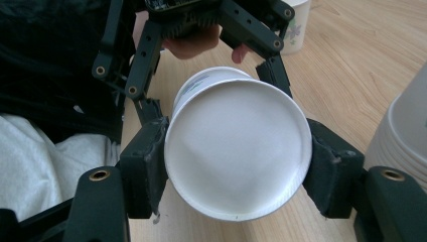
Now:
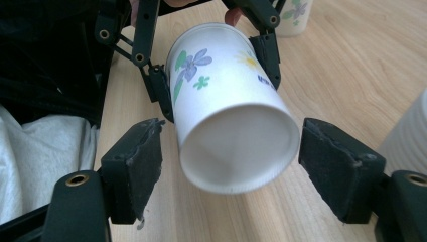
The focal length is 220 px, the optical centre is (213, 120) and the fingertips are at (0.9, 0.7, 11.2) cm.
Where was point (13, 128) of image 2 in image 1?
[49, 147]
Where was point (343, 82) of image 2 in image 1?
[338, 94]
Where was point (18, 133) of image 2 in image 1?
[54, 151]
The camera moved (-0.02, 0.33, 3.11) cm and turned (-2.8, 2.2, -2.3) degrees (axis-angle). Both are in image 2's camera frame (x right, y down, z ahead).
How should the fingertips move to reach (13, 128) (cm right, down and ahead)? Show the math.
Match in image 1: (49, 147)
Lens distortion: small
With the camera's turn undone = (49, 147) rotated by (2.8, -2.2, 2.3) degrees = (35, 130)
Shift in x = 35 - 13 = 22 px
Pixels from centre = 35 - 213 = -178 px
Depth = (focal length × move right - pixels from centre × move ahead) / shift = (220 × (-0.02) - (-178) × 3.11) / 22 = (-4.4 - (-553.58)) / 22 = 549.18 / 22 = 25.0 cm
Right of the camera ≈ -22.9 cm
Down from the camera ≈ 0.9 cm
Offset = (right, down, depth) - fingertips = (-22.9, 0.9, 25.0) - (0.9, 0.7, 11.2) = (-23.8, 0.2, 13.8) cm
Between the fingers? no
